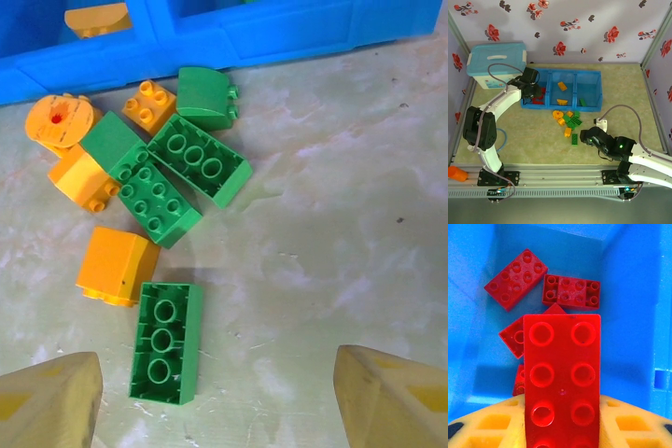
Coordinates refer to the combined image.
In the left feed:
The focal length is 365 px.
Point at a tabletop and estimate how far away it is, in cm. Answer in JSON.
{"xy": [376, 234], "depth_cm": 20.0}
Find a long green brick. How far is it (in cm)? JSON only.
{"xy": [165, 342], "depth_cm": 20.7}
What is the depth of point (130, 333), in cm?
23.1
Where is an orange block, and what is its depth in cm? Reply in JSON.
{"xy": [117, 266], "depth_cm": 21.1}
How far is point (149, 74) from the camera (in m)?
0.25
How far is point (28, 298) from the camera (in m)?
0.27
